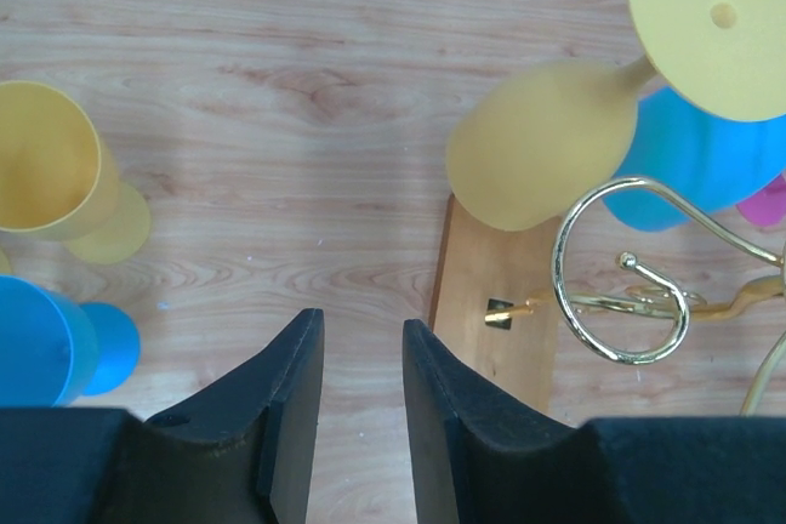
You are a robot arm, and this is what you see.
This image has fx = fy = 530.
Query: How far is the yellow goblet @ (x=27, y=159) displaced sideways from the gripper fingers (mm)?
Result: 215mm left.
Query: How far should the end effector advance along its axis to be level with the yellow goblet @ (x=27, y=159) (mm)?
Result: 174mm.
